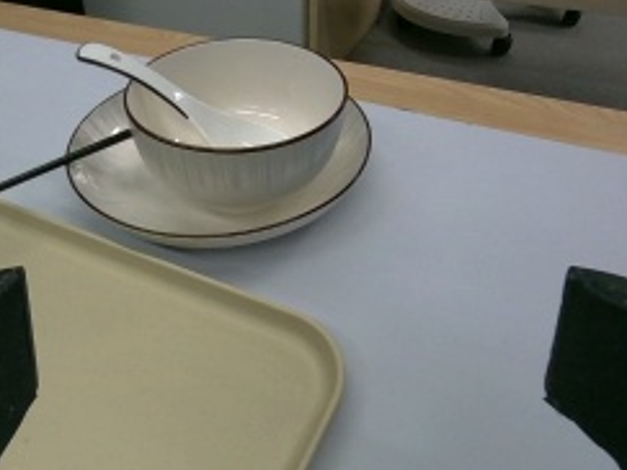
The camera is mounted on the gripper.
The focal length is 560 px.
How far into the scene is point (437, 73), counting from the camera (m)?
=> 1.76 meters
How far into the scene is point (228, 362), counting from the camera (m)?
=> 0.25 meters
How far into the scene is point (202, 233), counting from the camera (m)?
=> 0.27 meters
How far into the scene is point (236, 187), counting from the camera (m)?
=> 0.27 meters
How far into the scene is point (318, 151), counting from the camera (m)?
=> 0.27 meters
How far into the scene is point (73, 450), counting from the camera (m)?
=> 0.21 meters
